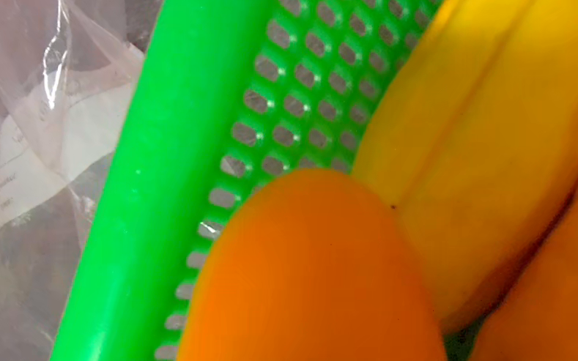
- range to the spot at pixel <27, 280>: 28 cm.
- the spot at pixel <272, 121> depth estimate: 11 cm.
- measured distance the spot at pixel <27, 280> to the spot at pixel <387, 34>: 25 cm.
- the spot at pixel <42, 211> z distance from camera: 28 cm.
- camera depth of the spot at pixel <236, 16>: 10 cm.
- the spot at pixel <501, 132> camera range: 11 cm.
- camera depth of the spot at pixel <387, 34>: 13 cm.
